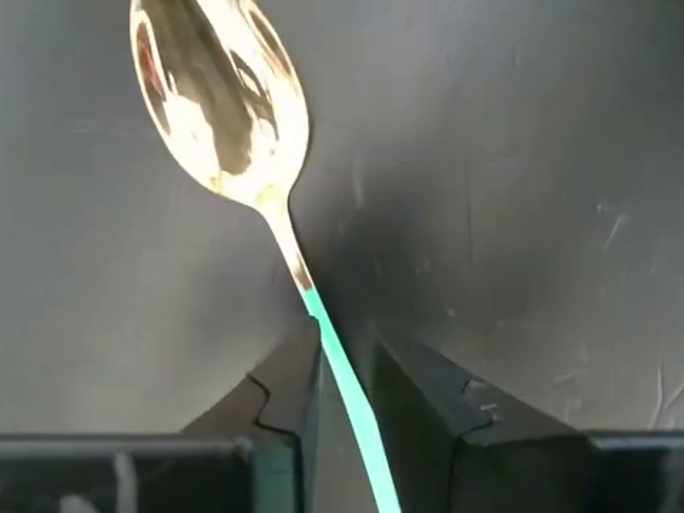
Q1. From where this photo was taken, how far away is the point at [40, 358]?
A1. 5.9 in.

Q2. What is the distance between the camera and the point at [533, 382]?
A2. 5.8 in.

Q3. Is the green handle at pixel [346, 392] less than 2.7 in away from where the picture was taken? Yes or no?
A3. No.

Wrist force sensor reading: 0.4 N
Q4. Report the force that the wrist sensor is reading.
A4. 0.4 N

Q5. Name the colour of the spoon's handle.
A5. Turquoise green

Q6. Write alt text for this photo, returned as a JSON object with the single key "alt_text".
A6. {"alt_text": "A shiny gold spoon with a turquoise handle lies on a dark grey surface, with dark gripper jaws at the bottom of the view."}

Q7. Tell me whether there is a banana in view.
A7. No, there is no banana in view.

